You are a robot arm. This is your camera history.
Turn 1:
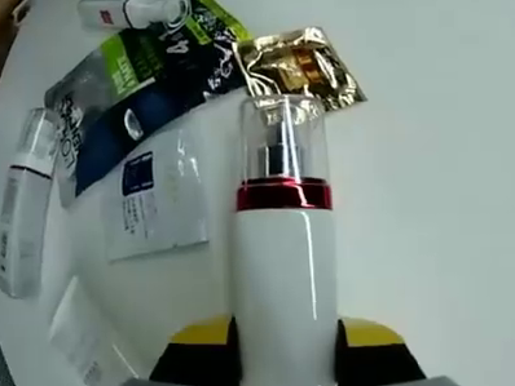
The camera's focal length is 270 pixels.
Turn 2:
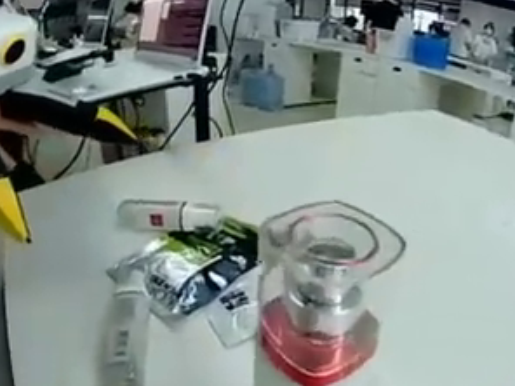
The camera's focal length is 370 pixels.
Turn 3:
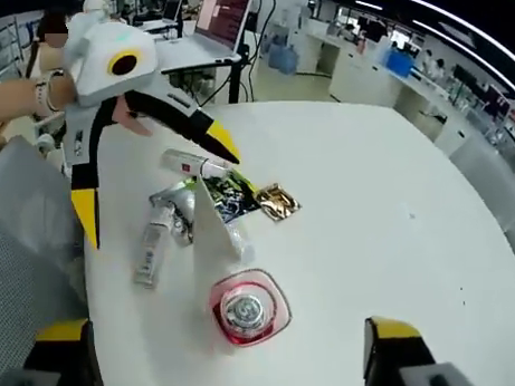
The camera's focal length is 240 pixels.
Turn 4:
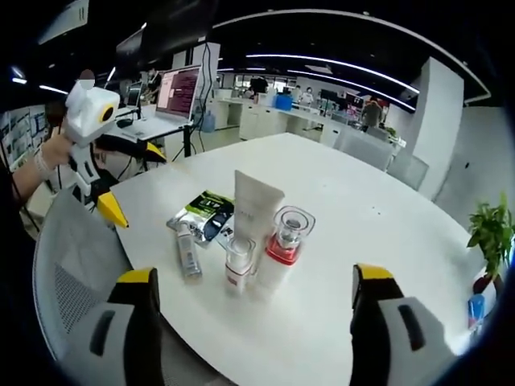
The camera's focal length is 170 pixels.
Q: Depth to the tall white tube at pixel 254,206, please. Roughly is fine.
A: around 177 mm
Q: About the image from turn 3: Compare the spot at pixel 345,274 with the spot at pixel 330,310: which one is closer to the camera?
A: the spot at pixel 330,310
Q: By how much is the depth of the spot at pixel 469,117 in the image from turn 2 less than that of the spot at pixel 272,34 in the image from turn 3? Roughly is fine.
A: 530 mm
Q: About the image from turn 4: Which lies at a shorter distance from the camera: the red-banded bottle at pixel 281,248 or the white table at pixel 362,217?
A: the red-banded bottle
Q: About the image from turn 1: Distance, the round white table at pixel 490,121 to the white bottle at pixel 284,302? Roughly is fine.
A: around 182 mm
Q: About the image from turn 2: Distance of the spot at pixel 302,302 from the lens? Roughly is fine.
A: around 108 mm
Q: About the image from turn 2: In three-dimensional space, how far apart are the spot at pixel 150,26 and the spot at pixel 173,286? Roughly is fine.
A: around 684 mm
